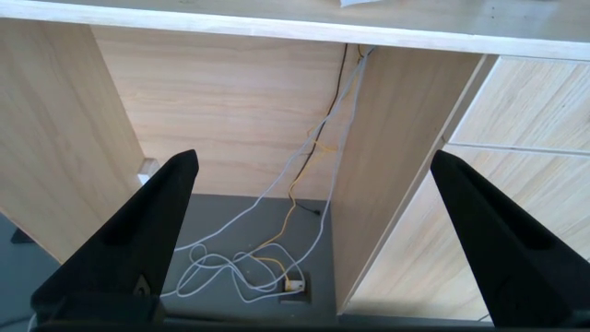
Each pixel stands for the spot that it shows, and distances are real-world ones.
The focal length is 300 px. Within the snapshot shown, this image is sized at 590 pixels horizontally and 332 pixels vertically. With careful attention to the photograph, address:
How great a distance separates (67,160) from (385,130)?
81.2 centimetres

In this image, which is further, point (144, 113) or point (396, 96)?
point (144, 113)

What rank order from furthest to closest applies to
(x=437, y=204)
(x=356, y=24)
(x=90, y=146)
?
(x=90, y=146) > (x=437, y=204) > (x=356, y=24)

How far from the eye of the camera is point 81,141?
862 millimetres

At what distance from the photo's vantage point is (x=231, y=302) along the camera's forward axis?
1.117 metres

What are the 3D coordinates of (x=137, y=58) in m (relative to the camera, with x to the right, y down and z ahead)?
(-0.470, -0.337, 0.920)

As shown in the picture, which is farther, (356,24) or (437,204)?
(437,204)

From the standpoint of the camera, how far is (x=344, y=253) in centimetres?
103.0

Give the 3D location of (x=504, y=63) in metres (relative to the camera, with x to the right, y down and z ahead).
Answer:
(0.207, -0.109, 0.313)

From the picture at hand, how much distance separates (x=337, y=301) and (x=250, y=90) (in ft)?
2.510

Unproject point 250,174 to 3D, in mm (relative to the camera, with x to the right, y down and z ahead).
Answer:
(-191, 10, 1289)

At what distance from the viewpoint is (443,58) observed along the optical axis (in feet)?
1.478

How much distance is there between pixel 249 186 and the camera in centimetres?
135.0

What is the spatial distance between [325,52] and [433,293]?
28.19 inches

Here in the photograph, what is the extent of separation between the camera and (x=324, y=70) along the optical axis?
3.013 feet

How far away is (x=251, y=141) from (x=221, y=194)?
0.366m

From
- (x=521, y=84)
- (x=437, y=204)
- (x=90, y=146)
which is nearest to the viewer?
(x=521, y=84)

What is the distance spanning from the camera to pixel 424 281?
30.19 inches

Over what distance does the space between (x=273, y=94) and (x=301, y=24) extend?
2.379 feet

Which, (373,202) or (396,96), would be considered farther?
(373,202)

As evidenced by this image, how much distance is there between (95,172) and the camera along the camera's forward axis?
3.054 ft

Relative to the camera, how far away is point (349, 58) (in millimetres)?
880

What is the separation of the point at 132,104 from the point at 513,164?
1.070 m
